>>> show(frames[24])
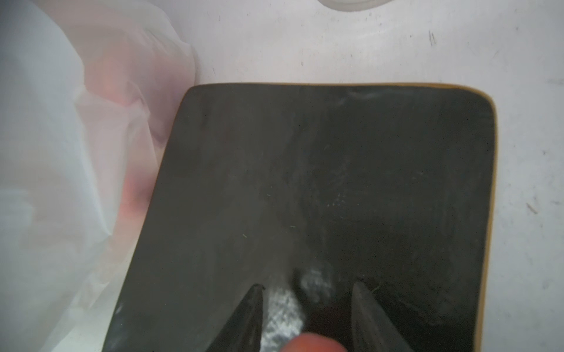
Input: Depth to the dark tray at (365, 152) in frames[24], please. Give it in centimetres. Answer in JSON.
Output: {"estimate_cm": 10.7}
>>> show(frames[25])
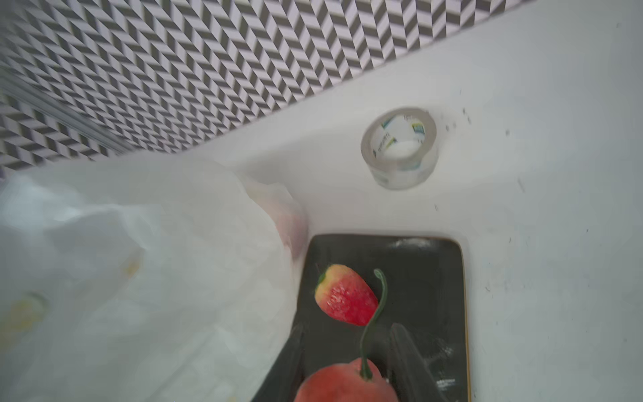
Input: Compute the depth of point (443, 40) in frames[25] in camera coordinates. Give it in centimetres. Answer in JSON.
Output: {"estimate_cm": 40.7}
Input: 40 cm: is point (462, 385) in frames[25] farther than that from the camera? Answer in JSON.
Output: {"estimate": false}
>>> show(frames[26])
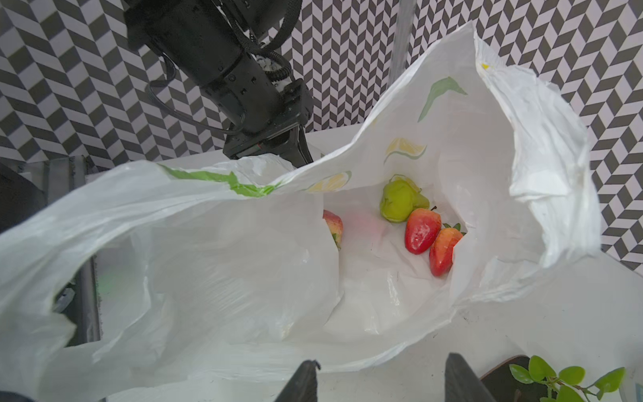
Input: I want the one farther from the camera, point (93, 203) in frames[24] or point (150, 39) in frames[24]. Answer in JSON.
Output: {"estimate": "point (150, 39) in frames[24]"}
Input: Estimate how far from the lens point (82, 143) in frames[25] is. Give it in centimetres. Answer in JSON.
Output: {"estimate_cm": 62.3}
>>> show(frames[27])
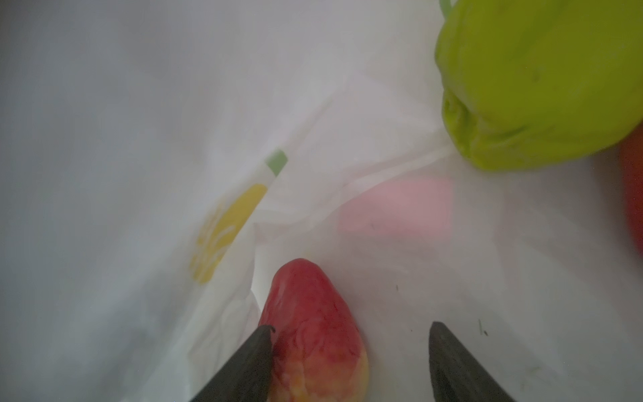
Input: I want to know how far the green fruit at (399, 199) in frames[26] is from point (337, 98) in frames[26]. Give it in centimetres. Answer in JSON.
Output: {"estimate_cm": 43.2}
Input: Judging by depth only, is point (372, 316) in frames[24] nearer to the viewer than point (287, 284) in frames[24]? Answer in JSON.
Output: {"estimate": true}
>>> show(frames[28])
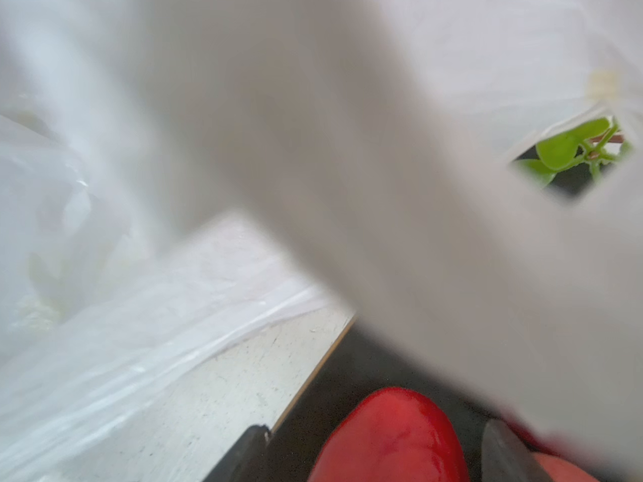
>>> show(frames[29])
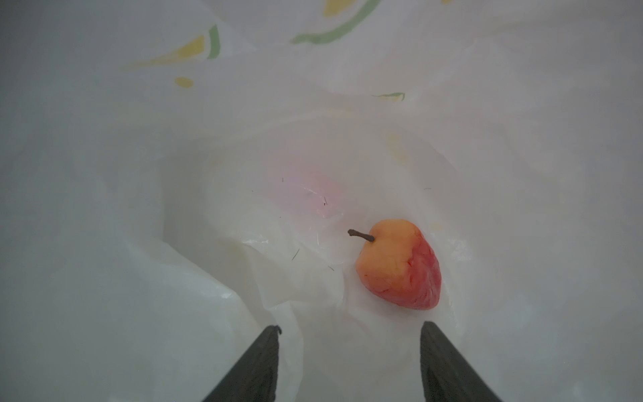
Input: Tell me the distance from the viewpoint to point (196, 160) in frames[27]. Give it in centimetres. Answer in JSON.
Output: {"estimate_cm": 23.8}
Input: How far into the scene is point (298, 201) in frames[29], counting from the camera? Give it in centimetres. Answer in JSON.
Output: {"estimate_cm": 20.9}
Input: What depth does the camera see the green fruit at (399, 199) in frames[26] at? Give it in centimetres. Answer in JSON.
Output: {"estimate_cm": 41.2}
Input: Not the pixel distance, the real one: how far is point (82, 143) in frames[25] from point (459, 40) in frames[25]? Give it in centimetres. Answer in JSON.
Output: {"estimate_cm": 94.5}
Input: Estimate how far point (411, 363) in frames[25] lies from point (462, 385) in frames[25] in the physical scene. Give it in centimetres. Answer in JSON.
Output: {"estimate_cm": 19.1}
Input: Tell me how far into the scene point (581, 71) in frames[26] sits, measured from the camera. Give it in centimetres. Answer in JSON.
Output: {"estimate_cm": 41.1}
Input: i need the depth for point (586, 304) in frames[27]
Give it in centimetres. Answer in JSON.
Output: {"estimate_cm": 8.2}
